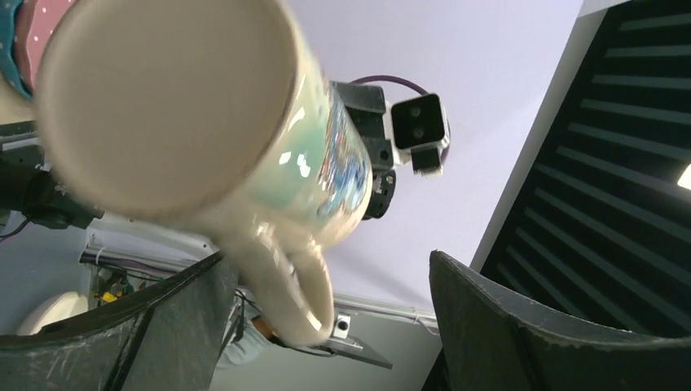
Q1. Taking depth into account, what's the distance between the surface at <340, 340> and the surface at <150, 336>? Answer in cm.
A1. approx. 73 centimetres

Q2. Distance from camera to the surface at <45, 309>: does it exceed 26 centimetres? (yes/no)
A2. yes

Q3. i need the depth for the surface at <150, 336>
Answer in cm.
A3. approx. 8 centimetres

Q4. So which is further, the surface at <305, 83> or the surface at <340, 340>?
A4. the surface at <340, 340>

